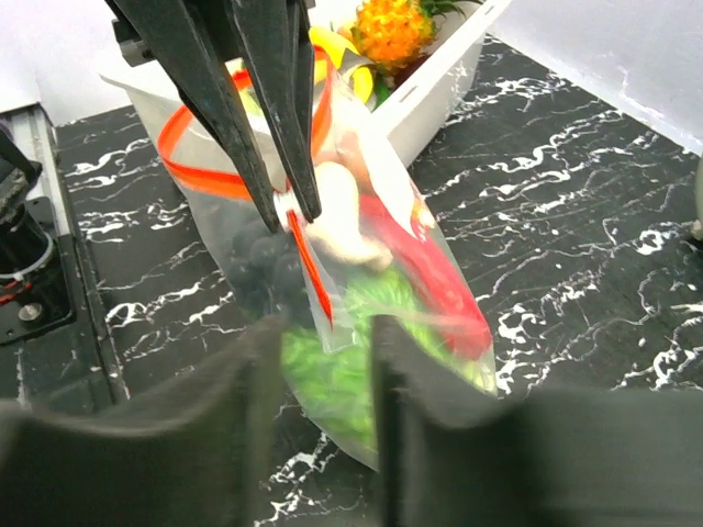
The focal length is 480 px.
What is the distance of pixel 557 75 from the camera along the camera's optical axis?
726mm

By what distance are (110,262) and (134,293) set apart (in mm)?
56

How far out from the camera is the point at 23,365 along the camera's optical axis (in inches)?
16.32

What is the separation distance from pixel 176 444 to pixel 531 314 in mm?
415

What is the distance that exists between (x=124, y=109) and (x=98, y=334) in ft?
1.286

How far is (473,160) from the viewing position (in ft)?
1.940

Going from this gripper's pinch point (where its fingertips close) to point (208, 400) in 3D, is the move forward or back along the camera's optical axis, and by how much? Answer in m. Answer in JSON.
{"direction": "back", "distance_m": 0.061}

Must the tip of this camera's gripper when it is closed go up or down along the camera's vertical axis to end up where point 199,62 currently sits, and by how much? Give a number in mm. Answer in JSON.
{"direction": "up", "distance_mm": 79}

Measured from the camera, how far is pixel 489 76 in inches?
28.56

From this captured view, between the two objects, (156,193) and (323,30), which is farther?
(323,30)

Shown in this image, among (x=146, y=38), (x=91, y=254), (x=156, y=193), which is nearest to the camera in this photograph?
(x=146, y=38)

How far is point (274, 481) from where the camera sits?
34.7 centimetres

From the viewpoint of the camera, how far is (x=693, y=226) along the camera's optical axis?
491 millimetres

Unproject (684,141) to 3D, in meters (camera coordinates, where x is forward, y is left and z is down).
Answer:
(0.611, -0.431, -0.158)

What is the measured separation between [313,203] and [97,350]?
345 mm

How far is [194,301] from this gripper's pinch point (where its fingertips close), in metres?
0.339

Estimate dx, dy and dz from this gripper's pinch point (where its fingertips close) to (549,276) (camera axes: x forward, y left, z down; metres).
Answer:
(0.320, -0.204, -0.006)

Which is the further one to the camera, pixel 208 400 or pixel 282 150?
pixel 282 150

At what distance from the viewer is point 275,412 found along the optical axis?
14.79 inches

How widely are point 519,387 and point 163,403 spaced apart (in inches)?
14.31

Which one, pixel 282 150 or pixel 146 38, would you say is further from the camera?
pixel 282 150

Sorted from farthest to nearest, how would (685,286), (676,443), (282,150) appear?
(685,286)
(282,150)
(676,443)

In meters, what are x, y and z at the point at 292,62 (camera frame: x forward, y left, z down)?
(0.152, 0.019, -0.064)

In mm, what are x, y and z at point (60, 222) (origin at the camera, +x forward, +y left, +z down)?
(529, 325, -46)

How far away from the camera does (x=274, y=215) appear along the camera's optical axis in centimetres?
17.2

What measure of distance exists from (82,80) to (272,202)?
67.9 centimetres

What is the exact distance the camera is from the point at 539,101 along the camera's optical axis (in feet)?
2.222
